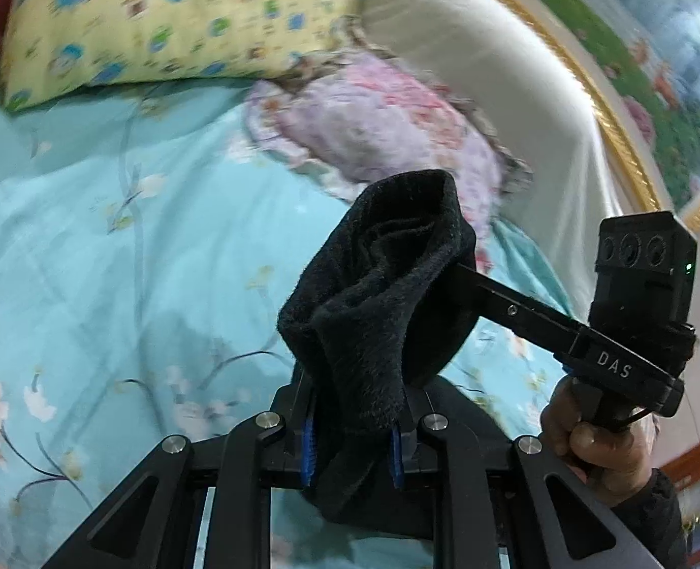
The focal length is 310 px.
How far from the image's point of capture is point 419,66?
0.42 m

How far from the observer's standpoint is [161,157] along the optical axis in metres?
0.23

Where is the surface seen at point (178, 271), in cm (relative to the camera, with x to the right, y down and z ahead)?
(-12.5, -0.9, 20.4)

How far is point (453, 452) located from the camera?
6.8cm

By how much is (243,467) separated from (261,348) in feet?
0.54

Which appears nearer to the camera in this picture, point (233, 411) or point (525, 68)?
point (233, 411)

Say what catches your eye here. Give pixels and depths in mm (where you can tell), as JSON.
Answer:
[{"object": "pink flowered pillow", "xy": [384, 127], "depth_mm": 389}, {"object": "white padded headboard", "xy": [485, 66], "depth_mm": 401}, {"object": "black fleece pants", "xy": [384, 295]}, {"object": "yellow cartoon-print pillow", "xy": [155, 26]}, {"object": "turquoise flowered bedsheet", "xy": [79, 270]}]

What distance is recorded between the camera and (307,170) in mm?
364

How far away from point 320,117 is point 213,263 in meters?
0.25

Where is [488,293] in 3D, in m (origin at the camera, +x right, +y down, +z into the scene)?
(0.063, 0.004, 0.133)

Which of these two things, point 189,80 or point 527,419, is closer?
point 189,80

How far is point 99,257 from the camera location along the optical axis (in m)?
0.16

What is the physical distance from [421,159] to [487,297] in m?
0.33

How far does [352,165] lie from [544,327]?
34.3 centimetres

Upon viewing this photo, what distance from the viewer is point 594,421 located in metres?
0.13

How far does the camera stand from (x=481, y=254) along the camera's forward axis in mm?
514

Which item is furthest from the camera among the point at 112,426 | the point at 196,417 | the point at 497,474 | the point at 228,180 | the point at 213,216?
the point at 228,180

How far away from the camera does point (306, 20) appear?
0.31 meters
